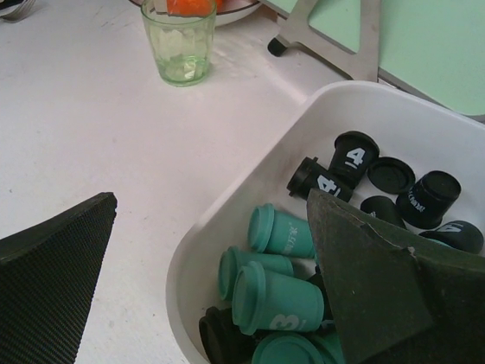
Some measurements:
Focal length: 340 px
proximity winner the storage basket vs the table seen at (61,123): the storage basket
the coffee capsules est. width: 3 centimeters
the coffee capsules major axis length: 5 centimeters
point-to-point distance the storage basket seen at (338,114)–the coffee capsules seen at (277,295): 17 centimeters
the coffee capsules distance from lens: 17 centimeters
